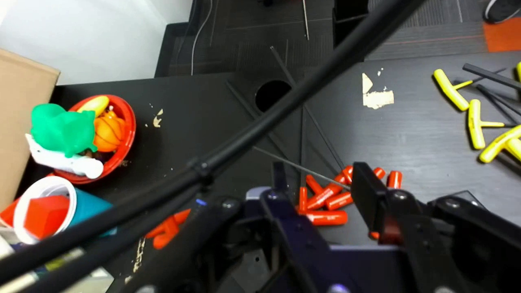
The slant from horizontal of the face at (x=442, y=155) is 0°.
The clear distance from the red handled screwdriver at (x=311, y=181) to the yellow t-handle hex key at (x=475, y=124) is 23 cm.
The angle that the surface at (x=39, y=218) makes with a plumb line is 72°.
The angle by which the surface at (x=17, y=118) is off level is 64°.
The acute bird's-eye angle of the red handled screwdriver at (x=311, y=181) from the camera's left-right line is 51°.
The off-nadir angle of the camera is 25°.
